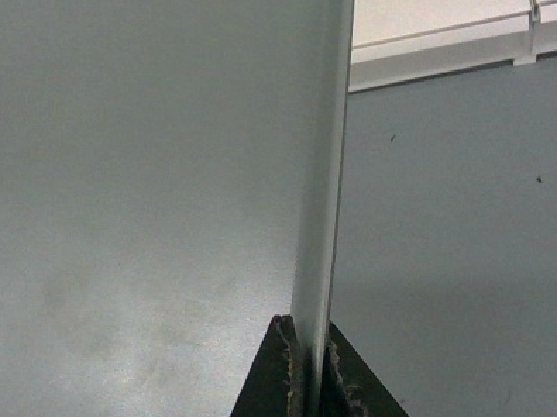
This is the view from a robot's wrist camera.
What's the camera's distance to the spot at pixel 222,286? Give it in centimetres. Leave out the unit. 11.0
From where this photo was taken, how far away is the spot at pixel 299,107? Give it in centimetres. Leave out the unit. 12.2
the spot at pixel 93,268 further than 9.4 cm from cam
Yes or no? yes
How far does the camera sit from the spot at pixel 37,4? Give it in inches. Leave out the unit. 6.2
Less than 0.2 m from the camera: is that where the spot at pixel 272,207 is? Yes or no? yes
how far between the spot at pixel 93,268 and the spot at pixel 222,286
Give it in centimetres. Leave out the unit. 3.0
